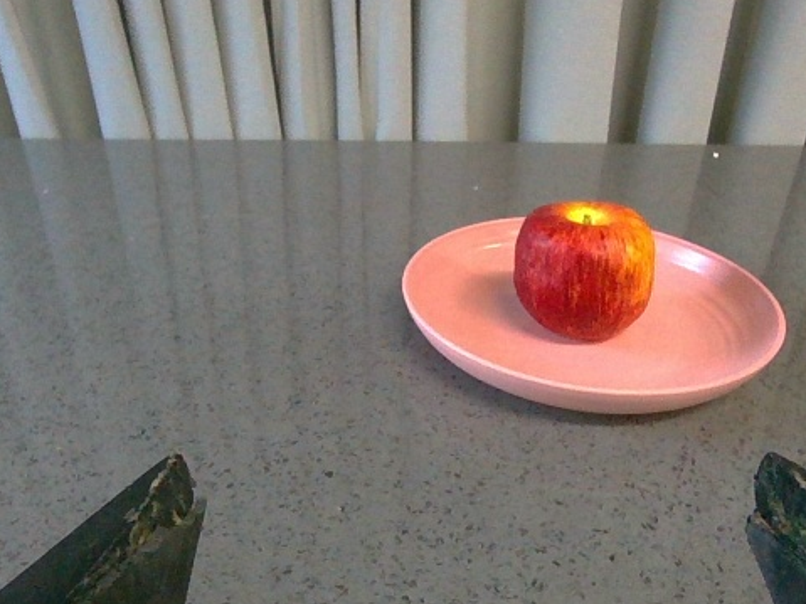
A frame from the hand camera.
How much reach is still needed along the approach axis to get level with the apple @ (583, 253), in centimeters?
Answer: 21.2 cm
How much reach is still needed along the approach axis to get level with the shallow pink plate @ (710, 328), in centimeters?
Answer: 22.7 cm
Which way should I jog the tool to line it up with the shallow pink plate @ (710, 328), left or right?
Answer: right
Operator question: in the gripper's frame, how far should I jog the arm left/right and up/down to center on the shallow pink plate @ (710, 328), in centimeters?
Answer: 15.5 cm to the right; 11.0 cm down
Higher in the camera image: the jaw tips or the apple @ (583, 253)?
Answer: the apple @ (583, 253)
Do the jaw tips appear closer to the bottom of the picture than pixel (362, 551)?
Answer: no
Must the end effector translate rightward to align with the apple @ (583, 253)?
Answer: yes
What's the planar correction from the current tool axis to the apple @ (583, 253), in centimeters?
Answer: 7.7 cm to the right; 6.0 cm down
